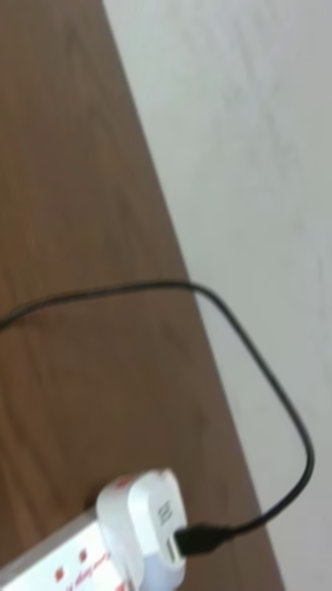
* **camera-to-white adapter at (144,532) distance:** 313 mm
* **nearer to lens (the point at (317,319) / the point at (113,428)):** the point at (113,428)
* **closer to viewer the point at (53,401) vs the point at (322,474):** the point at (53,401)
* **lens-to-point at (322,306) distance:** 558 mm
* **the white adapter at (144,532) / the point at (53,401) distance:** 102 mm
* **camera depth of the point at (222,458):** 544 mm
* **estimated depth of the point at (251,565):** 528 mm
